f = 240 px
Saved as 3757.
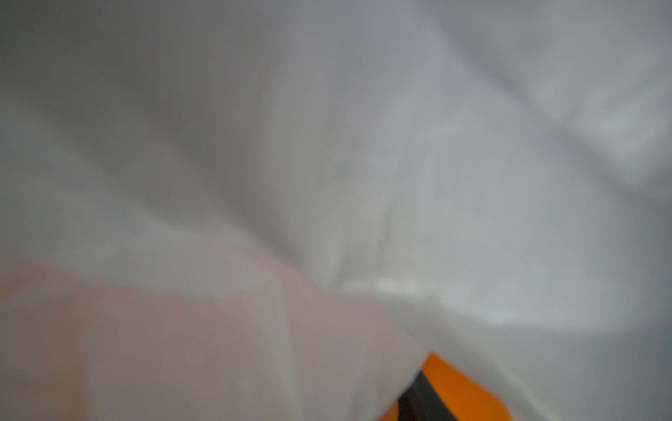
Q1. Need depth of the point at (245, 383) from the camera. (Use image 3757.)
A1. 0.068 m

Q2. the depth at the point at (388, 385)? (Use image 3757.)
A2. 0.089 m

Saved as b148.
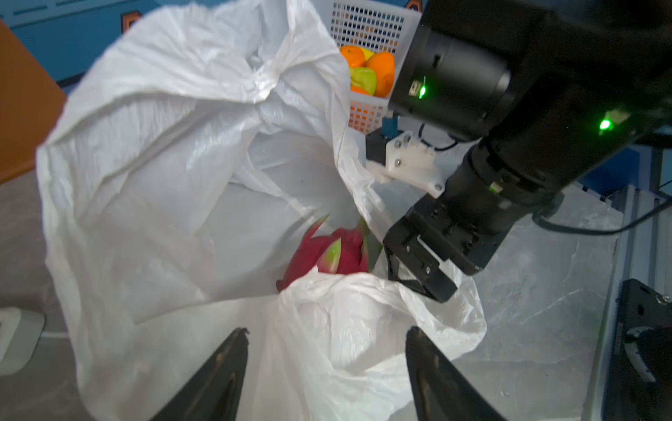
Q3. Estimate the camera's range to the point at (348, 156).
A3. 0.209 m

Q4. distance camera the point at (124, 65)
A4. 0.104 m

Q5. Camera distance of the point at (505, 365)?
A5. 0.265 m

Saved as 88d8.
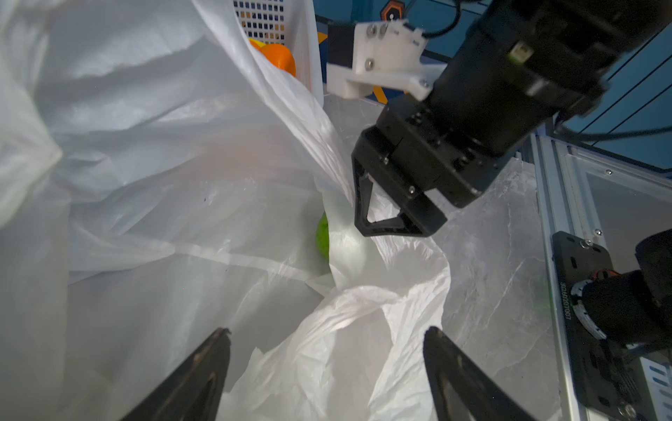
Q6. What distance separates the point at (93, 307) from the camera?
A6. 0.233 m

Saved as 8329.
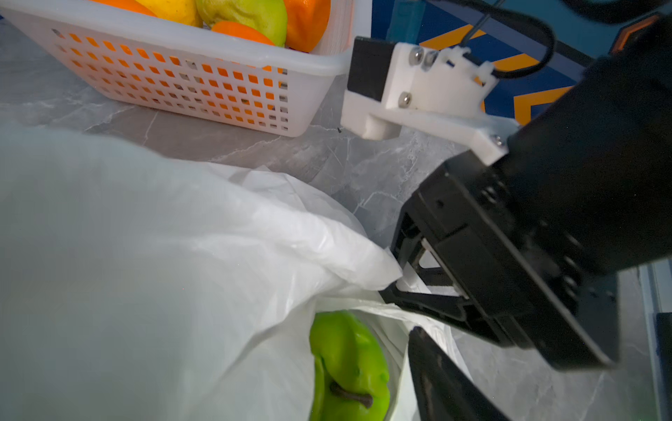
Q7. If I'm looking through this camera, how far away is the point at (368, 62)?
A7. 0.122 m

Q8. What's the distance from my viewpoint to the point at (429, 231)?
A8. 0.093 m

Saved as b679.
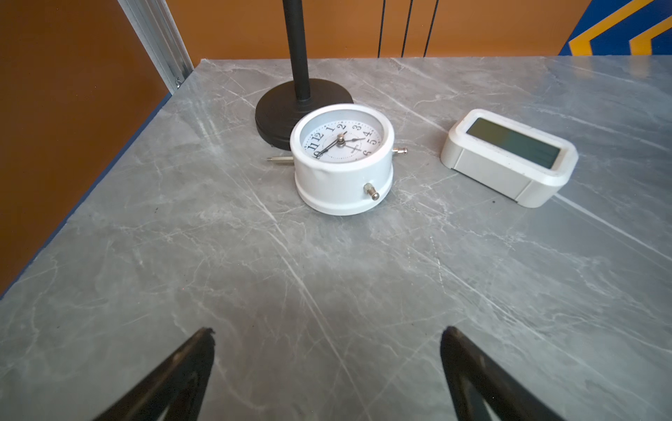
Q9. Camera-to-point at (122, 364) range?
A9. 0.143 m

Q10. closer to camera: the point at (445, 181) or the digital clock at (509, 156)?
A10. the digital clock at (509, 156)

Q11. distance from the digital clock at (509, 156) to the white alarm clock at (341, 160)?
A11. 0.132 m

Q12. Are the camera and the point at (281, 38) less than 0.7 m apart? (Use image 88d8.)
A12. yes

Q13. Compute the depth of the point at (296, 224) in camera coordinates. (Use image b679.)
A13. 0.194 m

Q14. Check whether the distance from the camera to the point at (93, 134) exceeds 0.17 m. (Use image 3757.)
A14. no

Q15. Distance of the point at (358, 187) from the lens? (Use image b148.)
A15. 0.216 m

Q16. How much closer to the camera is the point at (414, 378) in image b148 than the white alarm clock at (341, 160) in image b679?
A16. 0.086 m

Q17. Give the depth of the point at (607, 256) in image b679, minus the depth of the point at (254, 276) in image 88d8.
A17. -0.098 m

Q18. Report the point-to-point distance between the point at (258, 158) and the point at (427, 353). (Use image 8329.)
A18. 0.203 m

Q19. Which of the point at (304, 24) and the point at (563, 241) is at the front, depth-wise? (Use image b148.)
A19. the point at (304, 24)

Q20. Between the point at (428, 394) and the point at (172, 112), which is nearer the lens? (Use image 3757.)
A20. the point at (428, 394)

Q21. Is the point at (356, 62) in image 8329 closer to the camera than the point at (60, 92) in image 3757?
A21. no

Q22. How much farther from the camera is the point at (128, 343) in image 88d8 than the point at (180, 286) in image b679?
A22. 0.052 m

